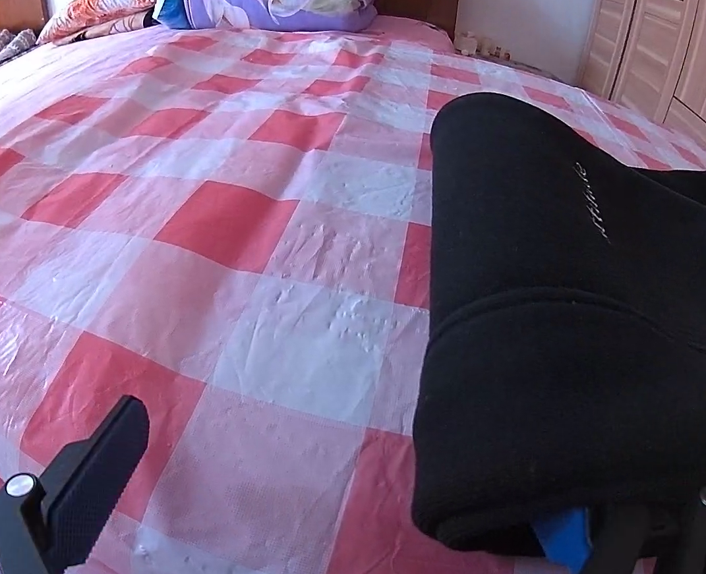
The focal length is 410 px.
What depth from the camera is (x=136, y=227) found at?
7.19 inches

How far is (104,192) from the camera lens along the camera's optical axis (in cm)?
20.4

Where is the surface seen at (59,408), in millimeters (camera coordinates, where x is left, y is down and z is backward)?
(103, 44, -113)

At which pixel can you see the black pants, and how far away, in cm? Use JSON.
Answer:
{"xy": [602, 313], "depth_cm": 9.1}

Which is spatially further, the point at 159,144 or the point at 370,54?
the point at 370,54

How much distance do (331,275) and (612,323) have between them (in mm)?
116

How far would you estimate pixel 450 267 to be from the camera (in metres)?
0.123

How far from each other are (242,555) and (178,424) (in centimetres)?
4.8

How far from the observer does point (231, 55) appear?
0.427 metres

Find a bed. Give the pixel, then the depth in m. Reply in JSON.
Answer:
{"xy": [200, 220], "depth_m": 0.190}

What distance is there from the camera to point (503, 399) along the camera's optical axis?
0.079 m

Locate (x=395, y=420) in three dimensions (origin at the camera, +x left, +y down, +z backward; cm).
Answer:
(-1.5, 4.5, -13.2)

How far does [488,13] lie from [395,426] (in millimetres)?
1860

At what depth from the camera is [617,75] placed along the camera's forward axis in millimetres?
1117

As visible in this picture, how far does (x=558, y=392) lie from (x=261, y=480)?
0.287 feet

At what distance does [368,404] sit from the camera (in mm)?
135

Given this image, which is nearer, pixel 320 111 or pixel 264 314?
pixel 264 314

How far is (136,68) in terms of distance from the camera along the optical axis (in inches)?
13.72

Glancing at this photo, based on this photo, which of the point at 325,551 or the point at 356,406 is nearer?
the point at 325,551
